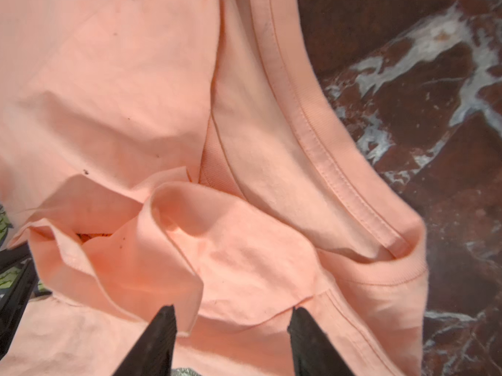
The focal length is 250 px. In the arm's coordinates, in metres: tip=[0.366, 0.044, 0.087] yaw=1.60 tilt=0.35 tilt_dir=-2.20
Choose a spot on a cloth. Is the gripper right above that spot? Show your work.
Cloth: pixel (119, 94)
Going straight down, the gripper lands at: (257, 231)
Offset right in the picture ≈ -0.098 m
Offset up in the picture ≈ 0.080 m
Picture right, in the arm's axes = (cos(yaw), sin(yaw)) = (cos(1.60), sin(1.60)) = (-0.029, 1.000)
Picture up, in the arm's axes = (-sin(yaw), cos(yaw)) = (-1.000, -0.029)
Move = offset right × picture right + offset up × picture up = -0.098 × (-0.029, 1.000) + 0.080 × (-1.000, -0.029) = (-0.077, -0.100) m
New position = tip + move = (0.366, 0.044) + (-0.077, -0.100) = (0.289, -0.056) m
Distance to move = √((-0.077)² + (-0.100)²) = 0.126 m
Lined up (within 0.02 m)? 0.126 ≥ 0.02, so no
